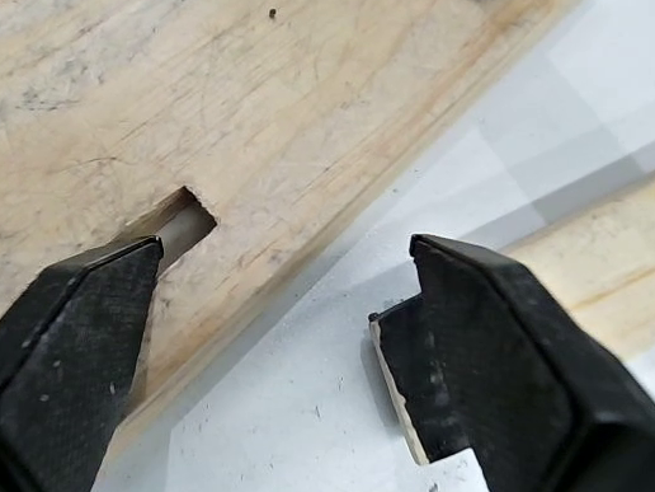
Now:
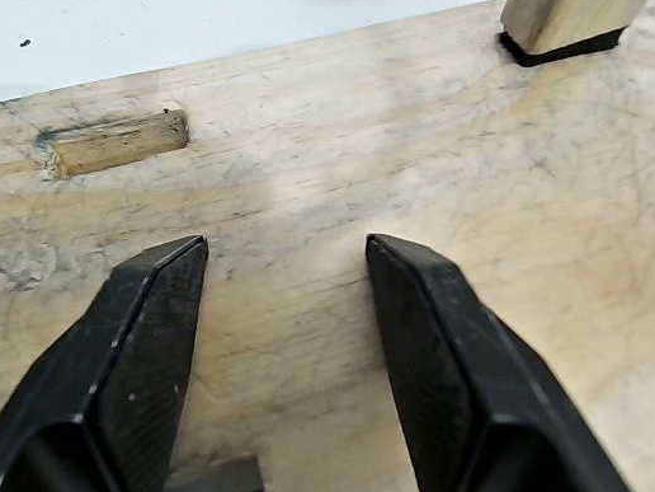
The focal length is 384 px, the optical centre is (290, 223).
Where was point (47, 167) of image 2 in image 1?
out of view
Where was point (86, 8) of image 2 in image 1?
out of view
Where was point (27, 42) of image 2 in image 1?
out of view
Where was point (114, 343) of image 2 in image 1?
on the gripper
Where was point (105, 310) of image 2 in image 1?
on the gripper
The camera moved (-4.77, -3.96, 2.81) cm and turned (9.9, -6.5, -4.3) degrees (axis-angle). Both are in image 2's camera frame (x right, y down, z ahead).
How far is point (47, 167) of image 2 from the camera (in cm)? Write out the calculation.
Same point in image 1: out of view, so can't triangulate
Estimated depth ≈ 11.3 cm
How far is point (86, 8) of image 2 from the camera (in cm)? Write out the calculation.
Same point in image 1: out of view, so can't triangulate
Estimated depth ≈ 16.9 cm
